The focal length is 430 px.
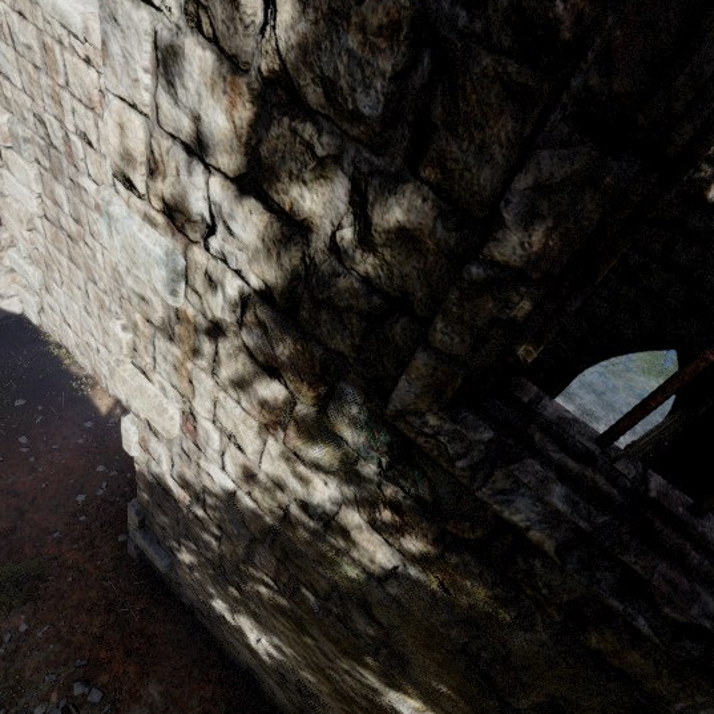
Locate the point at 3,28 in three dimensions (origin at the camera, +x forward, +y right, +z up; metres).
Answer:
(4.69, -3.74, 3.50)

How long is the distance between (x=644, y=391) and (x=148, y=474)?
1836 centimetres

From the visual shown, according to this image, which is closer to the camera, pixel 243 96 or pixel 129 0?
pixel 243 96

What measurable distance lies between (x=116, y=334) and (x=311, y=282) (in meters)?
1.92

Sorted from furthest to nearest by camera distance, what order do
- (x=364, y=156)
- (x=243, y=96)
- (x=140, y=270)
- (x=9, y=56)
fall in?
(x=9, y=56) > (x=140, y=270) > (x=243, y=96) > (x=364, y=156)

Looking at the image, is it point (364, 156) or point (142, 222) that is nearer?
point (364, 156)

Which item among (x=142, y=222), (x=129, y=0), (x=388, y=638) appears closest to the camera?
(x=129, y=0)

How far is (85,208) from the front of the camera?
5.36m

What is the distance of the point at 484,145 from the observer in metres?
1.10

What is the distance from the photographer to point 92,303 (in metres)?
6.54

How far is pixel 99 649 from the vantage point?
5353mm

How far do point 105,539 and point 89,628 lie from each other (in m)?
1.08

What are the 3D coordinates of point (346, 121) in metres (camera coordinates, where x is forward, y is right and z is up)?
(1.32, -0.03, 0.74)

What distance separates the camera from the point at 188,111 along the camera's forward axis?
1.72m

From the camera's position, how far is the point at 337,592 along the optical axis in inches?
111

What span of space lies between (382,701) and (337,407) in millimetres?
2599

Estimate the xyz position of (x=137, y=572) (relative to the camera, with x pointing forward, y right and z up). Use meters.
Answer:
(5.97, -2.90, -2.86)

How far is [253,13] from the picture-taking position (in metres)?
1.35

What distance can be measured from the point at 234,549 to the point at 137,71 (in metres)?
3.36

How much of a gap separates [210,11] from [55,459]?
720 centimetres

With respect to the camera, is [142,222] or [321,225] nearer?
[321,225]

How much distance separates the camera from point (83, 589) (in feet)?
18.8

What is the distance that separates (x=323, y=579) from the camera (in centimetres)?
286
